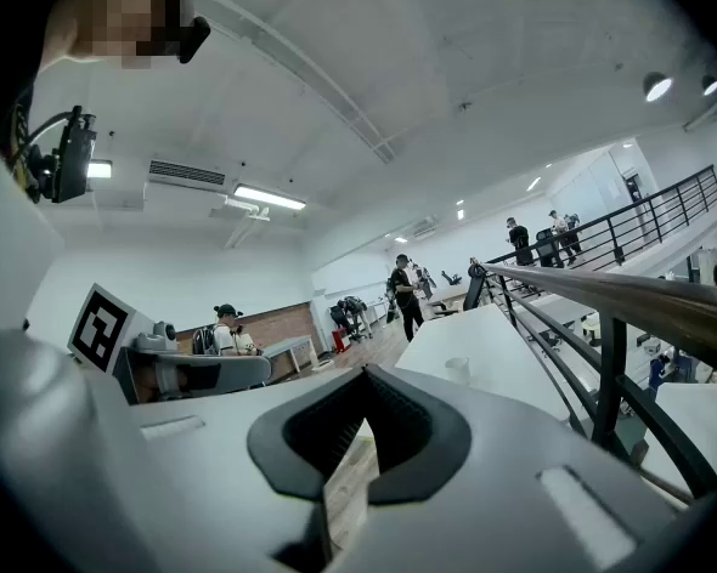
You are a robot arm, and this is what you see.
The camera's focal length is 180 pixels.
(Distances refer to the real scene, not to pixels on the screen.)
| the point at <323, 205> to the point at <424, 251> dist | 4.67m. |
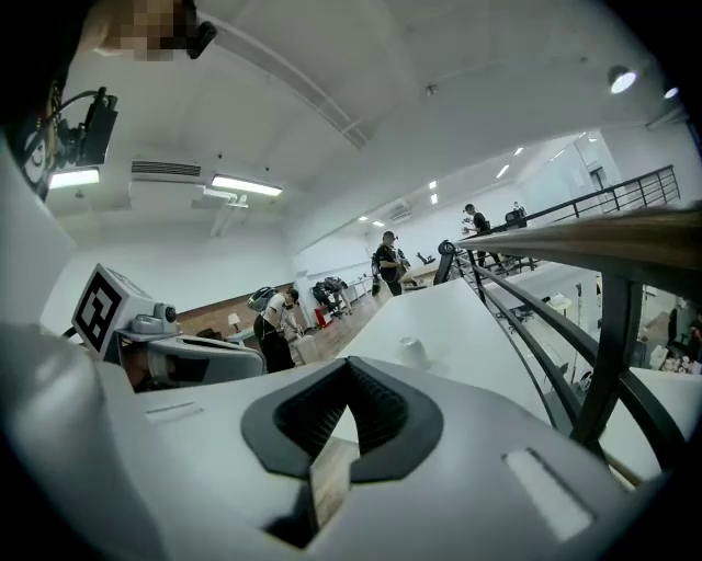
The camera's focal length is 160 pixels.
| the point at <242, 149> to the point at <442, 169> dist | 3.22m. |
